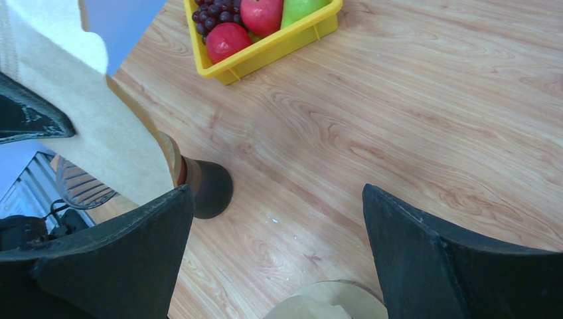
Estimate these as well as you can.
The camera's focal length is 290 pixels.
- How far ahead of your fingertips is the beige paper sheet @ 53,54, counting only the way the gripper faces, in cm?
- Around 1.6 centimeters forward.
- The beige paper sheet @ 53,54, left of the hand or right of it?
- The beige paper sheet @ 53,54? left.
